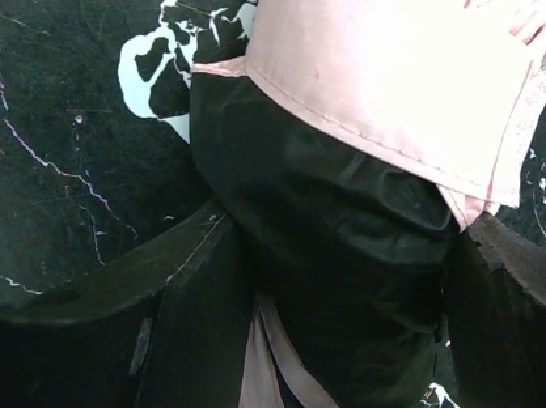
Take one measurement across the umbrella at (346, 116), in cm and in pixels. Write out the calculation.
Physical span ≈ 6.9 cm
Edge pixels: (232, 60), (518, 202)
Span in the image = √((518 − 232)² + (202 − 60)²) = 319 px
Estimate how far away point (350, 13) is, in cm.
10.1
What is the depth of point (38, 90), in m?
0.13
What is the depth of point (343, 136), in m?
0.10
